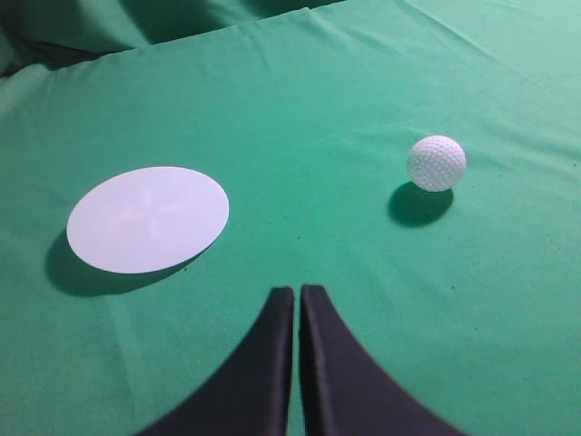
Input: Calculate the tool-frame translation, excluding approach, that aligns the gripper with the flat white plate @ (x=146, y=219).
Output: 11.5 cm left / 6.3 cm down
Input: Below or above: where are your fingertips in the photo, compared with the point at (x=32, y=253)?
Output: below
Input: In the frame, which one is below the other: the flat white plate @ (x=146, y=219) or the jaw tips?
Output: the jaw tips
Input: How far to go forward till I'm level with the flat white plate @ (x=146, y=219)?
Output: ~21.7 cm
